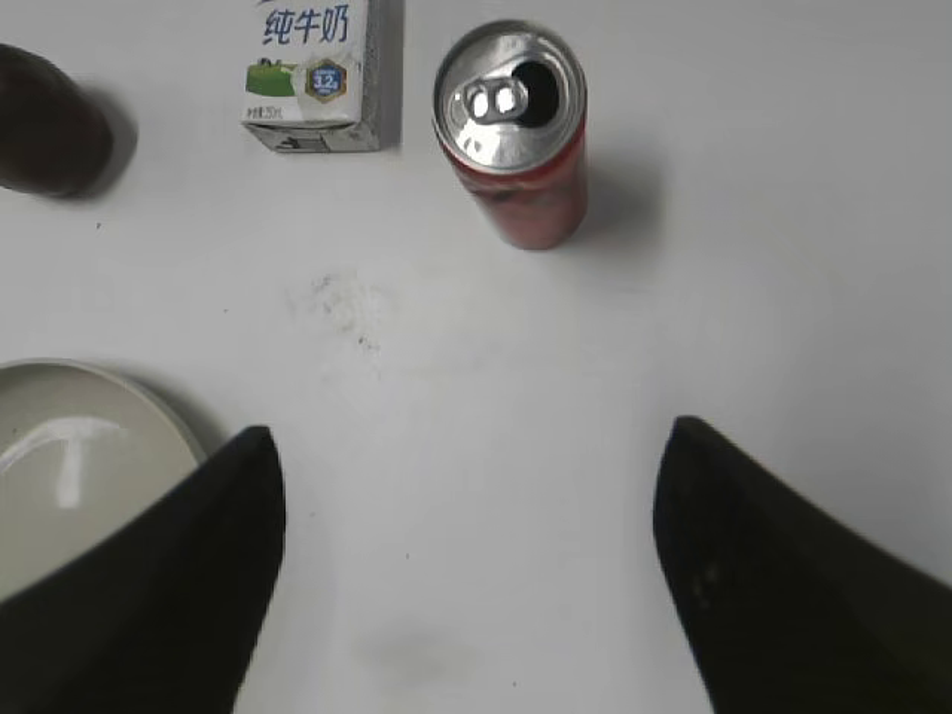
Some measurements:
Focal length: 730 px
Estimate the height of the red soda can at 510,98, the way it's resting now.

142 millimeters

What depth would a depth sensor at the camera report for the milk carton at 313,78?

373 millimeters

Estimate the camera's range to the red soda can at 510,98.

255 millimeters

